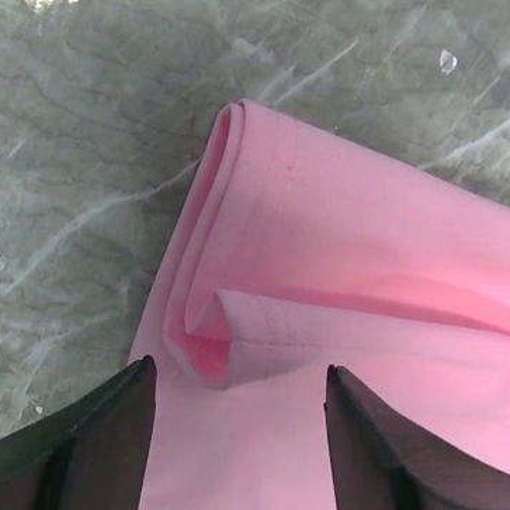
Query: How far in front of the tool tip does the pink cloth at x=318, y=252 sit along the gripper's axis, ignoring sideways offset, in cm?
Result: Approx. 4.3 cm.
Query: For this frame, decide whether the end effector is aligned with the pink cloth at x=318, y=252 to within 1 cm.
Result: No.
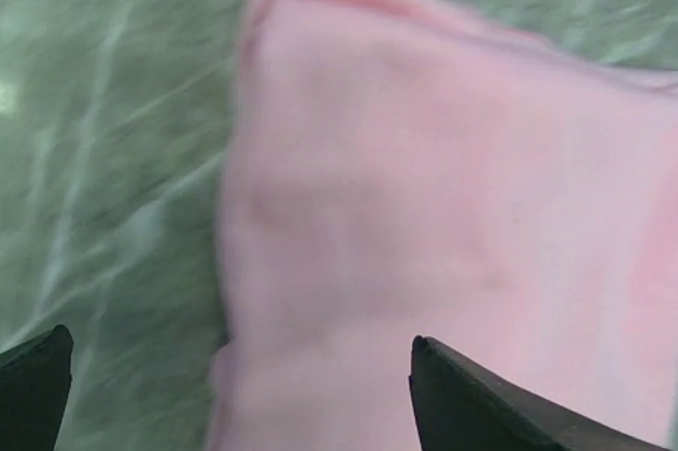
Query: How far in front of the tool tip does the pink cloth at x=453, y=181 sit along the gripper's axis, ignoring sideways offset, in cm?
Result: Approx. 9.7 cm.
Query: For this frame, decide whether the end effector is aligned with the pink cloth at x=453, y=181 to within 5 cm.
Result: No.
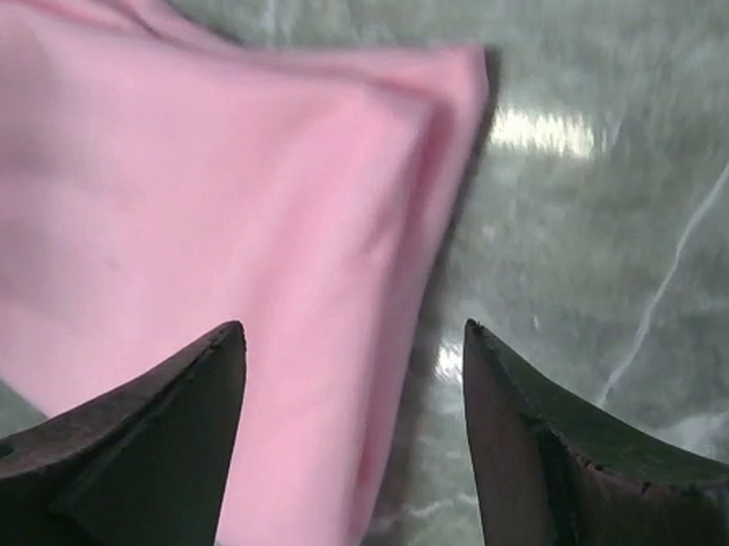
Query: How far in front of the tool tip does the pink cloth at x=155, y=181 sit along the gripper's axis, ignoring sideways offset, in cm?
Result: Approx. 10.3 cm.
